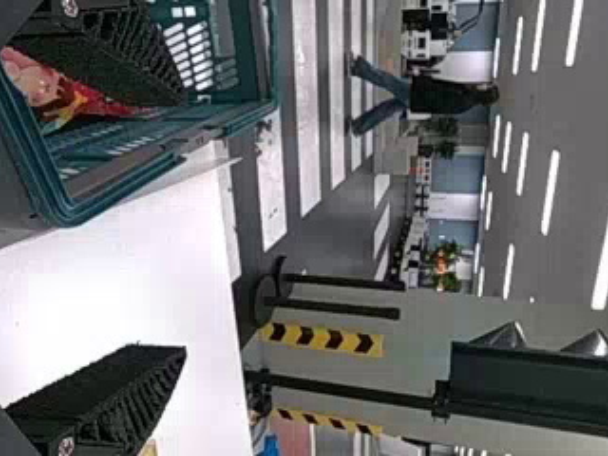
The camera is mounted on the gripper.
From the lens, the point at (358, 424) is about 269.2 cm away.
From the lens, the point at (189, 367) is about 60.4 cm away.
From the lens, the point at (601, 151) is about 399.5 cm away.
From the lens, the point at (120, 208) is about 46.4 cm away.
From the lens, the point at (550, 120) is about 605.8 cm away.
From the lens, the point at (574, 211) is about 469.6 cm away.
